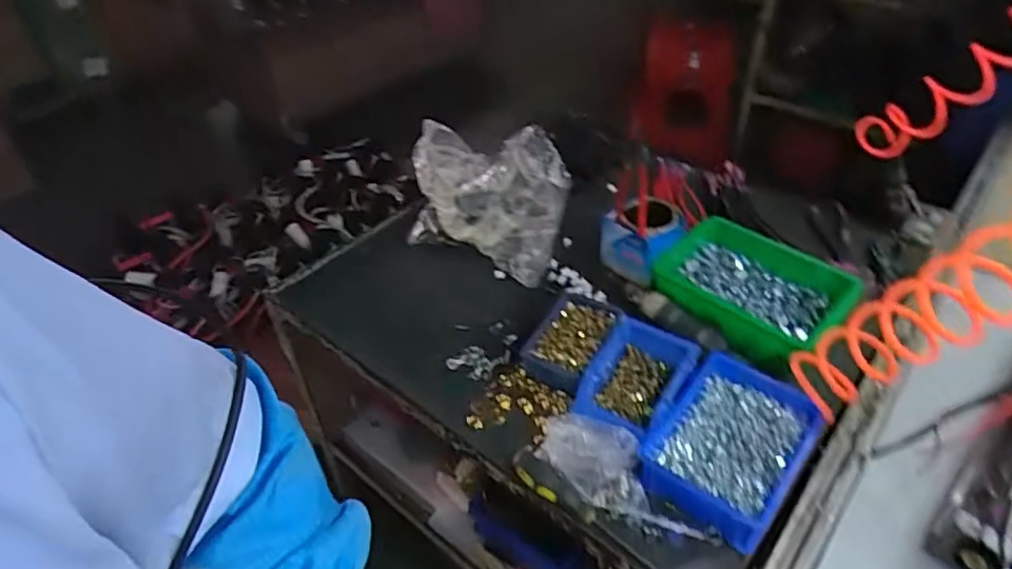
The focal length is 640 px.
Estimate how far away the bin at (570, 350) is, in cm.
88.9
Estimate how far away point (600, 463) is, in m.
0.746
